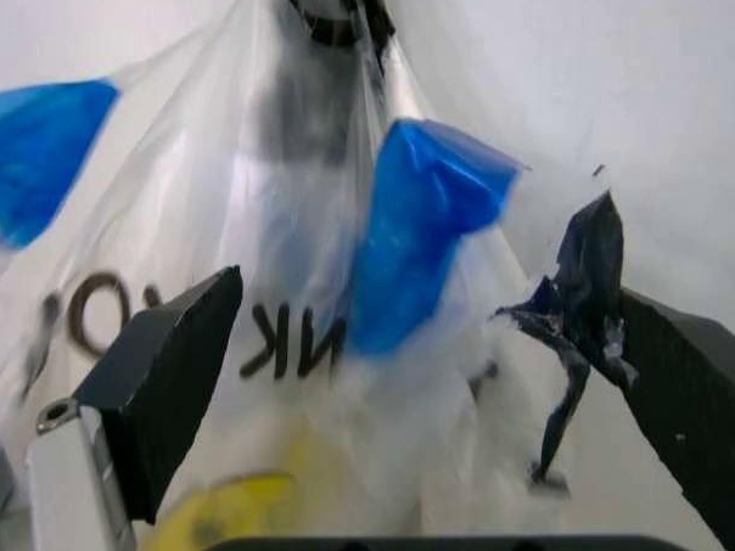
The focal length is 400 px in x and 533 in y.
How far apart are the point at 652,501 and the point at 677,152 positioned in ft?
0.645

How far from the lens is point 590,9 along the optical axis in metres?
0.202

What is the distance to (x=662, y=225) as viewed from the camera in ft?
0.748

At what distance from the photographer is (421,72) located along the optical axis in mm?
231

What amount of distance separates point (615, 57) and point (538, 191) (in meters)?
0.063

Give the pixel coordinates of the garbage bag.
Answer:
(295, 331)

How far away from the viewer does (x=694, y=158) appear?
8.39 inches

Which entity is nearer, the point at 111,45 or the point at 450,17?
the point at 450,17

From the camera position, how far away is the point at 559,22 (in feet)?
0.680

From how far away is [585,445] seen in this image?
0.948 ft

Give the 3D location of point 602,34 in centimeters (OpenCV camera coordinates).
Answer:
(12.2, -9.4, 20.4)

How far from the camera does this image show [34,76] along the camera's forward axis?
0.988 ft

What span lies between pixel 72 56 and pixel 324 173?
21.5 cm

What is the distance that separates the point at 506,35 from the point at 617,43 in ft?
0.181

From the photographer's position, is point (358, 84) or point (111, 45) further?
point (111, 45)

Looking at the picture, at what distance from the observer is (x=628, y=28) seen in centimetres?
20.1

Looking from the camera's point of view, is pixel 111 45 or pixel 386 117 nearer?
pixel 386 117

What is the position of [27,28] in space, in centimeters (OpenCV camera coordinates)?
(-25.3, -13.7, 28.7)
